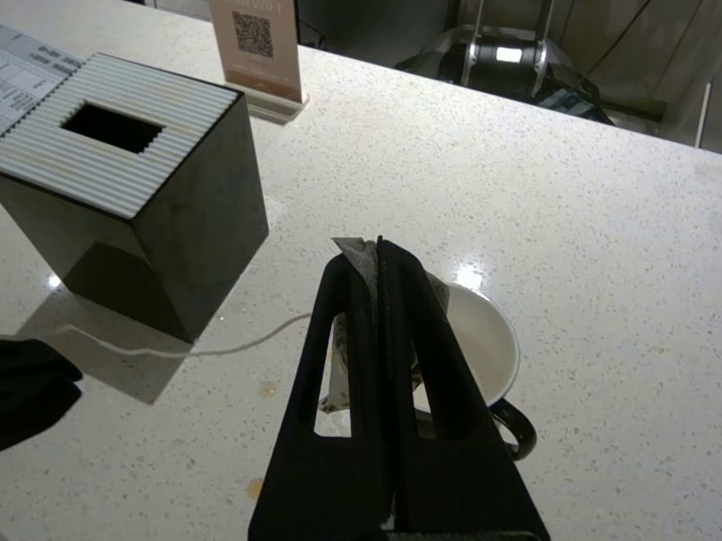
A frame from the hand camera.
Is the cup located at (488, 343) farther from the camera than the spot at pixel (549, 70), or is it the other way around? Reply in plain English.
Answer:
Of the cup located at (488, 343) and the spot at pixel (549, 70), the camera is farther from the spot at pixel (549, 70).
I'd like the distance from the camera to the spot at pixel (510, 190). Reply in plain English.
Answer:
The distance from the camera to the spot at pixel (510, 190) comes out to 54.7 cm.
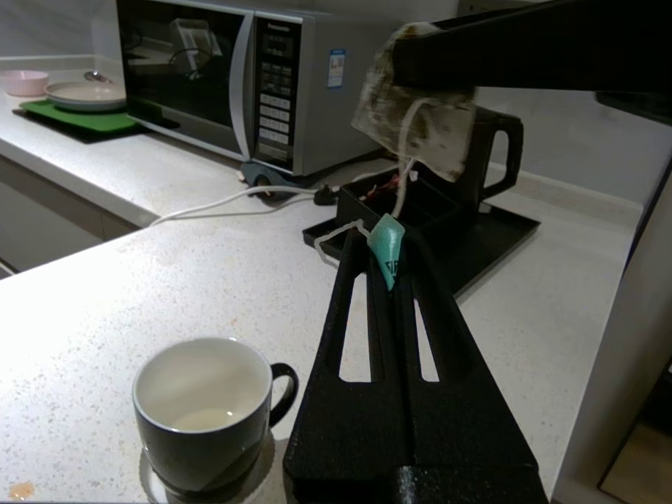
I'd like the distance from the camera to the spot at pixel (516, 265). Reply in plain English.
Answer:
The distance from the camera to the spot at pixel (516, 265) comes out to 71.6 cm.
